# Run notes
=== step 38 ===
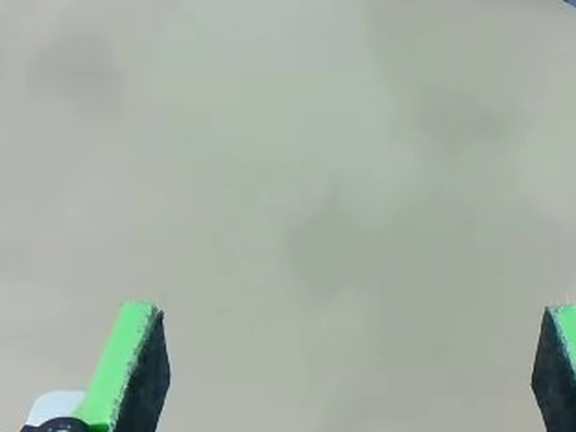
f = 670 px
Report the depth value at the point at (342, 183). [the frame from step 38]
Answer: 443 mm
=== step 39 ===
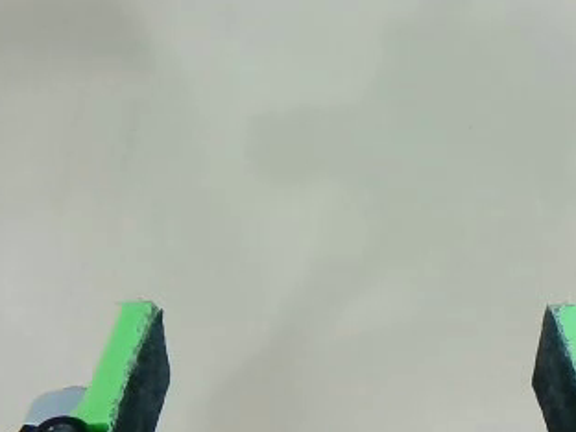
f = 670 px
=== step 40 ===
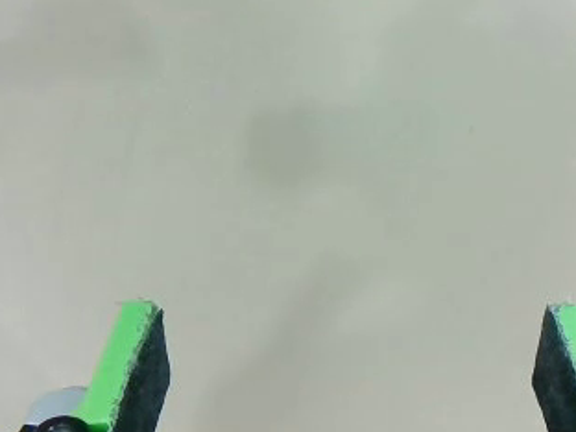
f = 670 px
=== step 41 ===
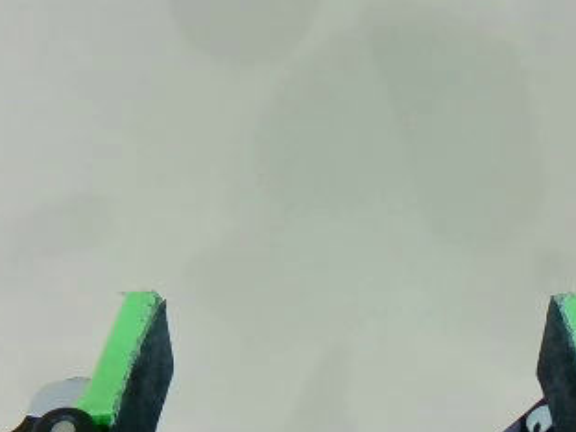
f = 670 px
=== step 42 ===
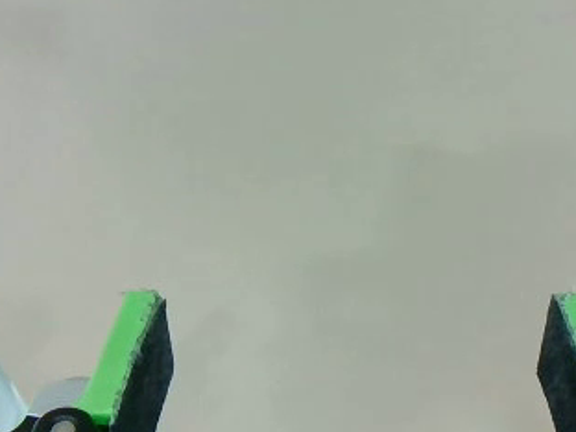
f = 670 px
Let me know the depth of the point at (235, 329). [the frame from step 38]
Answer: 414 mm
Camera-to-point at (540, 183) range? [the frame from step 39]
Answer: 350 mm
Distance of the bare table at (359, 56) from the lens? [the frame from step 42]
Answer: 289 mm
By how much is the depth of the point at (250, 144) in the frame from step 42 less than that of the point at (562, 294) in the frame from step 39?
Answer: 46 mm
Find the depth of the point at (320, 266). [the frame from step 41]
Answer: 285 mm
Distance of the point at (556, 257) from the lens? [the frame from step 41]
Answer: 292 mm
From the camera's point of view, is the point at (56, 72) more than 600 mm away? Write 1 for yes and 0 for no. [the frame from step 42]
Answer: 0
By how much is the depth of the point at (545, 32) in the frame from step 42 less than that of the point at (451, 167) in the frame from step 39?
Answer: 62 mm
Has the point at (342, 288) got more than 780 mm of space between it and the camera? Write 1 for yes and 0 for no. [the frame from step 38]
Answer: 0
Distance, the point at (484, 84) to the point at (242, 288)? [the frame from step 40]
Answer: 168 mm
